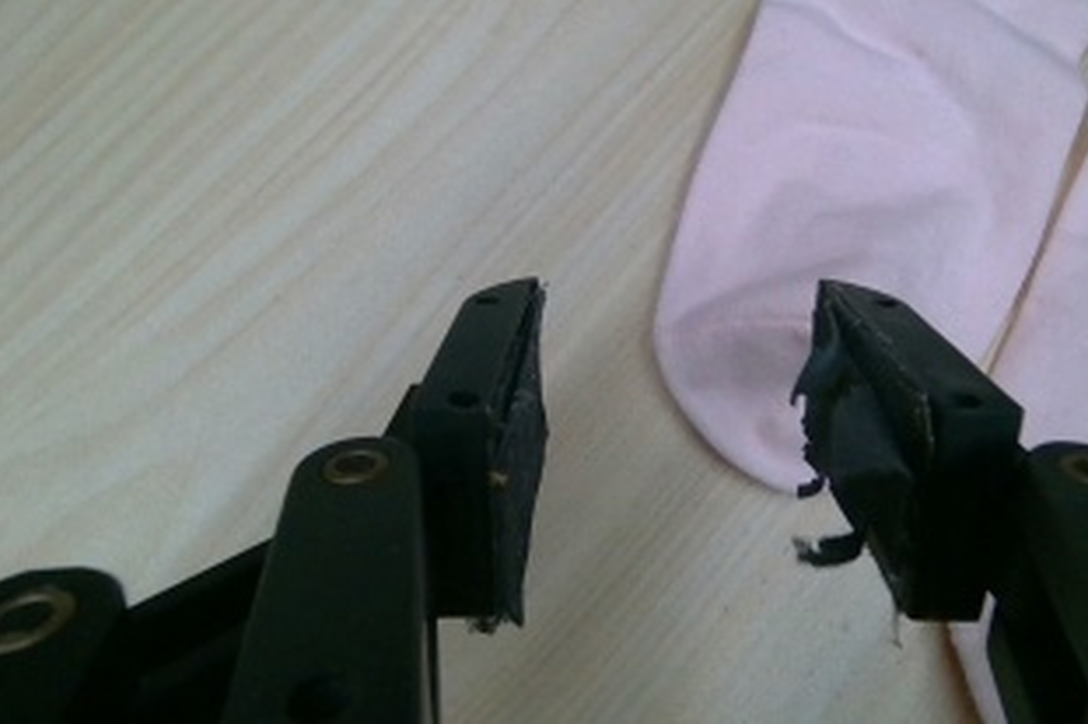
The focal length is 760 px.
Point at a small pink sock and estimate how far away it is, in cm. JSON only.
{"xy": [886, 148], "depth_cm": 18.4}
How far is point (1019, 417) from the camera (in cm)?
7.2
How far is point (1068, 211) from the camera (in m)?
0.18
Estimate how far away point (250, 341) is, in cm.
16.4
